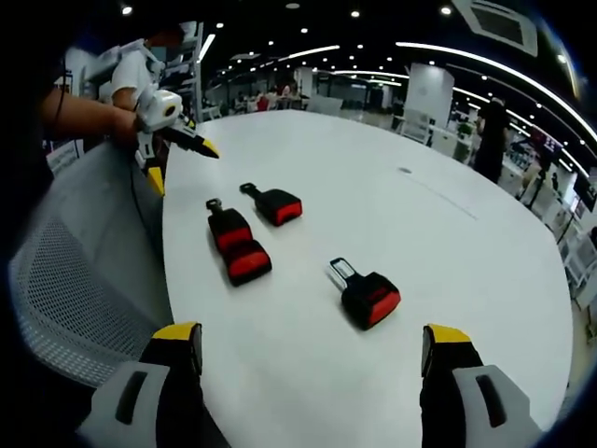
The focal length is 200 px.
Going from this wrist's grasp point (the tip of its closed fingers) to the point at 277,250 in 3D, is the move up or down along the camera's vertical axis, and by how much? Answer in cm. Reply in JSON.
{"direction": "up", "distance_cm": 3.6}

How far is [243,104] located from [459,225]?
5968mm

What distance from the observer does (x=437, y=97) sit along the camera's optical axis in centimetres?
346.5

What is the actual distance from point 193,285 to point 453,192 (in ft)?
2.104

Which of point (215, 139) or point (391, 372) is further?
point (215, 139)

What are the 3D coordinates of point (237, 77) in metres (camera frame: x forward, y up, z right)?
(4.422, 4.682, -2.026)

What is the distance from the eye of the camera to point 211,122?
121.0cm

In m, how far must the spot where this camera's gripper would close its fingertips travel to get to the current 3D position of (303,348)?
0.061

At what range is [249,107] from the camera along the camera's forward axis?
445.2 centimetres

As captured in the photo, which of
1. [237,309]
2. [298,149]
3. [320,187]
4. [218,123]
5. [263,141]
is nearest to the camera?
[237,309]

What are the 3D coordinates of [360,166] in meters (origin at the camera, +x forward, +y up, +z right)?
(0.507, 0.176, 0.154)

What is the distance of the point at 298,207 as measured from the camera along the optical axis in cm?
30.0

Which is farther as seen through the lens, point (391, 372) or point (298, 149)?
point (298, 149)

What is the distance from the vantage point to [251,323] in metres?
0.180

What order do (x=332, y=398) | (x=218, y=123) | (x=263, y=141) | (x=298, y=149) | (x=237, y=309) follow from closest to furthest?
1. (x=332, y=398)
2. (x=237, y=309)
3. (x=298, y=149)
4. (x=263, y=141)
5. (x=218, y=123)

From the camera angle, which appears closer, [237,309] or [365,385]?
[365,385]

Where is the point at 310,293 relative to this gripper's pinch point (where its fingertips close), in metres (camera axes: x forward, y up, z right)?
(0.086, -0.007, 0.003)

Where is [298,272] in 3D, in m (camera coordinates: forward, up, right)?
(0.234, -0.049, -0.006)

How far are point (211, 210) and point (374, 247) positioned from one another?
275 mm

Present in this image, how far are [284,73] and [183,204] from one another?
263.22 inches

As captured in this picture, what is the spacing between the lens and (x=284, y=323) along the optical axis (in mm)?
183

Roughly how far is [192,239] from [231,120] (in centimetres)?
128.5

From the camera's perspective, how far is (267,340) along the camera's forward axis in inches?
6.59

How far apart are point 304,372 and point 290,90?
5.996 metres

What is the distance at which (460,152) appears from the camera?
231.7 centimetres

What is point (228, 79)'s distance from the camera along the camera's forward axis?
14.244 ft

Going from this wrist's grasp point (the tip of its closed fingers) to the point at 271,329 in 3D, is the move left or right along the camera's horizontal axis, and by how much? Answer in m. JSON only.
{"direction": "left", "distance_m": 0.036}
